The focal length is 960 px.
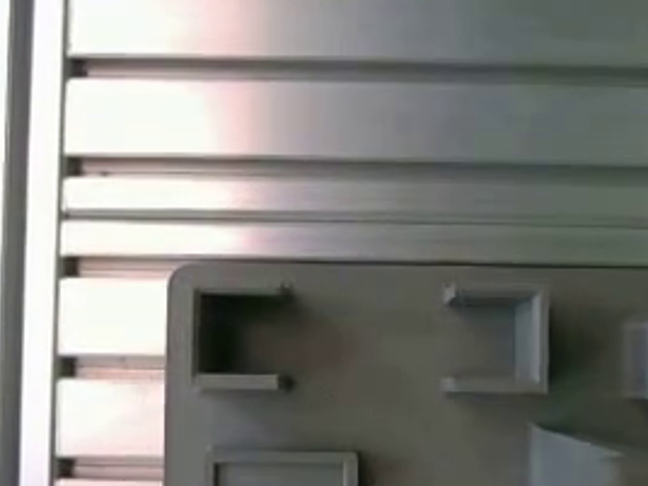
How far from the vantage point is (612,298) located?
0.37 metres

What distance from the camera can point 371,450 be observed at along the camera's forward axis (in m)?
0.36

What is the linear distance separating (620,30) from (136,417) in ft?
0.81

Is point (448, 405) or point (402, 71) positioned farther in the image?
point (402, 71)

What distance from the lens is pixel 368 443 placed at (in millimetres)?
364

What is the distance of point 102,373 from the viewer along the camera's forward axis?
1.256 ft

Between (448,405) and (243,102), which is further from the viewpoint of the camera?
(243,102)

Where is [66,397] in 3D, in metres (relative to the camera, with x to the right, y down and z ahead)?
(-0.102, 0.062, 0.380)

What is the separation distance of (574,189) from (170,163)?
161mm

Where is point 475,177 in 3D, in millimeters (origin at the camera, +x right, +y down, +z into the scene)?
(60, -25, 384)

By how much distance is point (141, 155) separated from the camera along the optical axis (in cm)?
39.1

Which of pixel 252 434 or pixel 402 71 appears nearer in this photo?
pixel 252 434

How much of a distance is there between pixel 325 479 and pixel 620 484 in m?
0.15

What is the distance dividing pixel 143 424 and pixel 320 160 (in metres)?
0.13

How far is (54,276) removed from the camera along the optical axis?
0.39m

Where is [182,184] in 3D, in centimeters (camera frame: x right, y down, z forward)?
(-5.6, -2.2, 38.8)

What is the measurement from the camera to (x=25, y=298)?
0.39 m

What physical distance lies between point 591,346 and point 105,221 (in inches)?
7.78

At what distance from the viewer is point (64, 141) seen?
39.3 centimetres

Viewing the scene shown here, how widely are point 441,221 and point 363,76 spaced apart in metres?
0.07

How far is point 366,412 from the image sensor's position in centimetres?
36.6
